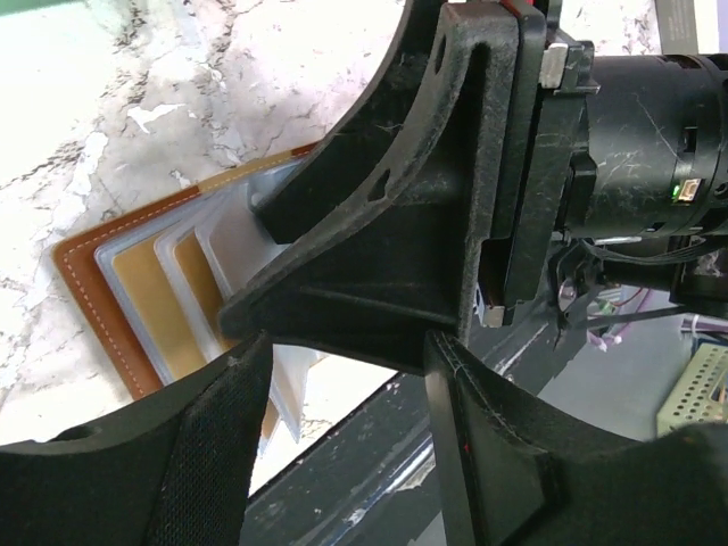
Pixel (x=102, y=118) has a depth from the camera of 0.170 meters.
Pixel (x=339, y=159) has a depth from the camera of 0.191 meters.
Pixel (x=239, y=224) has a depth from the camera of 0.200 meters.
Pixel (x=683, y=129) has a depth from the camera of 0.132 meters.
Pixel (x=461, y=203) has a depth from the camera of 0.121 meters.
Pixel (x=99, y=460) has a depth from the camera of 0.054 meters.
